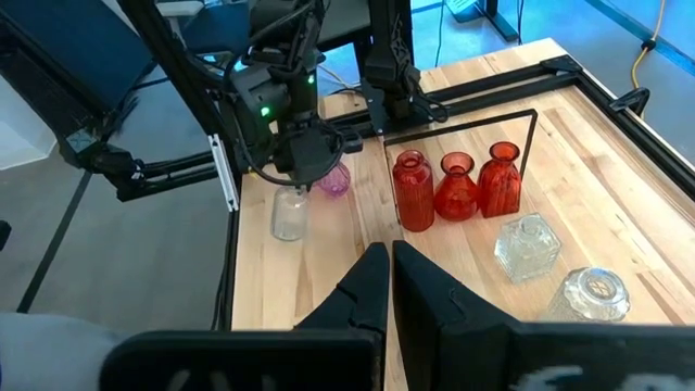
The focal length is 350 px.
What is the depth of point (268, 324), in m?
0.54
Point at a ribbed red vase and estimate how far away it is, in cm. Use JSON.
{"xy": [414, 185], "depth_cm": 45.3}
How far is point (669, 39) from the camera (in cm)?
203.9
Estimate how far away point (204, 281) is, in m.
1.60
